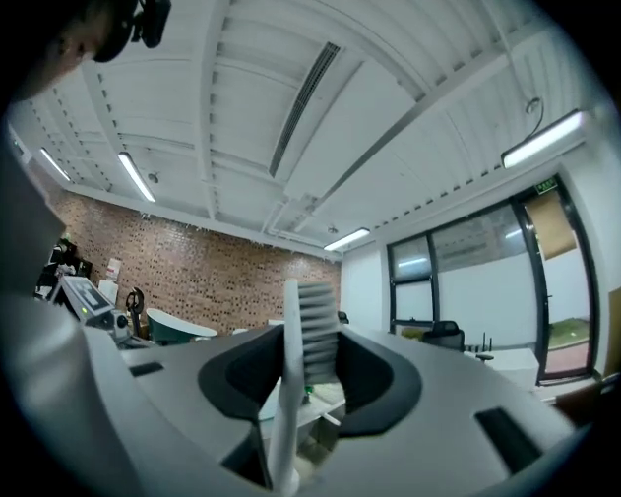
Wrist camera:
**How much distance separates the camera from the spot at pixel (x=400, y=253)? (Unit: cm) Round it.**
306 cm

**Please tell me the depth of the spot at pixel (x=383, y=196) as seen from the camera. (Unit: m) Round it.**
2.26 m

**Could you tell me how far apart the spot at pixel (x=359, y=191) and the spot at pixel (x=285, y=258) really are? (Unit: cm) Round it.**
239 cm

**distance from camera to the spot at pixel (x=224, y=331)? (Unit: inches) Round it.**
107 in

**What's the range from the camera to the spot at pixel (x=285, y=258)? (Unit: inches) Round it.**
148 in

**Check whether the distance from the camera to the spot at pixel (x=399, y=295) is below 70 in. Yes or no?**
no

